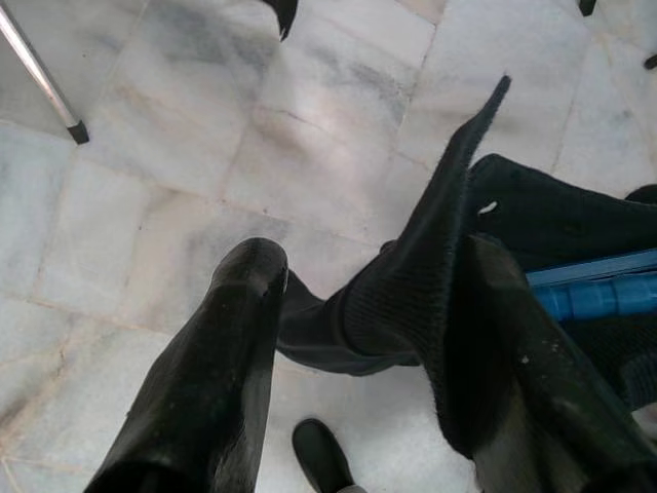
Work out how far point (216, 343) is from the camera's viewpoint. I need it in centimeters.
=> 6.1 centimeters.
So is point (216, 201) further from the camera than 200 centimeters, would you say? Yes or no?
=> No.
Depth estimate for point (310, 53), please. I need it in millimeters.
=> 845 millimeters.
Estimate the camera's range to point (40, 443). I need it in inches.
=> 26.7 inches.
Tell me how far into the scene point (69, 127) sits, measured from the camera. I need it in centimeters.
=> 74.6 centimeters.
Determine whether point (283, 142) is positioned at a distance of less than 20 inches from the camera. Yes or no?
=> No.
